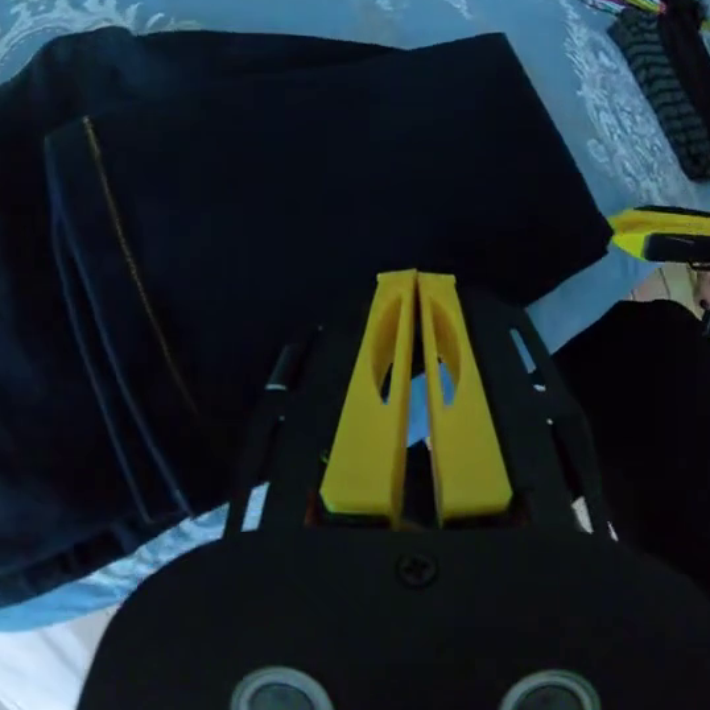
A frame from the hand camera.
### Is the point at (251, 261) farther from the camera than the point at (630, 71), or is it the other way around?
I'd go with the point at (630, 71).

### The point at (580, 144) is how far from the camera? Round it.
48 cm.

### In this picture, how far from the camera is the point at (374, 264)? Round it.
The point at (374, 264) sits about 32 cm away.

### What is the distance between the point at (137, 16) and the point at (251, 261), measured point to point? Round it.
roughly 35 cm

### what is distance of the point at (137, 16) to the camera
Round it.
It's roughly 27 cm from the lens.

### Find the distance between the point at (374, 264) and the point at (565, 116). Round it.
My estimate is 48 cm.

### Tell me the distance between the camera and the point at (539, 115). Round it.
It's roughly 36 cm from the lens.

